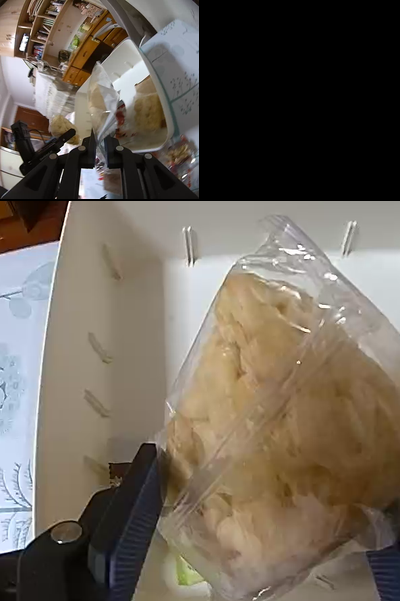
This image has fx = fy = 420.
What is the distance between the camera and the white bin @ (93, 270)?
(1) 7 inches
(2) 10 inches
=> 2
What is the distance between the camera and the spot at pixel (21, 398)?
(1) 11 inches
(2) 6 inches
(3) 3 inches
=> 1
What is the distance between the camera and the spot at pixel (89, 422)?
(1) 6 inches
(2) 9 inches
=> 2
